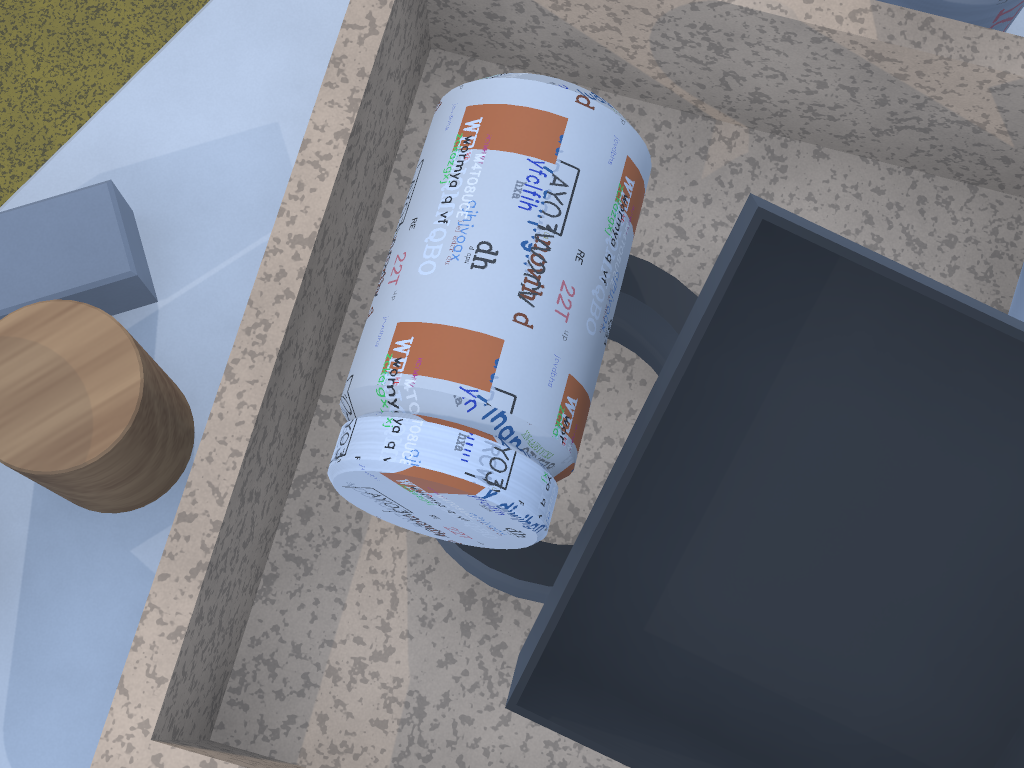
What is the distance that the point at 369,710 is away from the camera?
413 millimetres

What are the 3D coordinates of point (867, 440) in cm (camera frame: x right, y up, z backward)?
(9.1, -1.4, -35.4)

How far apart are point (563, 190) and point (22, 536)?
0.687 ft

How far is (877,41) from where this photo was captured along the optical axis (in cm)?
39.1

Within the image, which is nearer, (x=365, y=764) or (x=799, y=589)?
(x=799, y=589)

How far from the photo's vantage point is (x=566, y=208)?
339 mm

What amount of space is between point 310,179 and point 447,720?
0.539 feet

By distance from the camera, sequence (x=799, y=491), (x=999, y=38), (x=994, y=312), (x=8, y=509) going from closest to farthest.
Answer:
(x=994, y=312), (x=799, y=491), (x=999, y=38), (x=8, y=509)

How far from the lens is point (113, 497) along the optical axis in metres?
0.408

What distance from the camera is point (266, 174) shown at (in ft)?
1.507

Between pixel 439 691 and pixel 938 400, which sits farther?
pixel 439 691

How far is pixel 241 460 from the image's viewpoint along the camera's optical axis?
35.9 cm

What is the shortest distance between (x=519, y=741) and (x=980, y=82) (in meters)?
0.235

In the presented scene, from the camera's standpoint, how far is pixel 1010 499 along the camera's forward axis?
0.353 metres

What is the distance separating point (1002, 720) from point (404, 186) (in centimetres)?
24.3

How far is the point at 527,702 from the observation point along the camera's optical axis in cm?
35.2

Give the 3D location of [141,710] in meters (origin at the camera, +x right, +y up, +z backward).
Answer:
(-0.092, -0.081, -0.343)
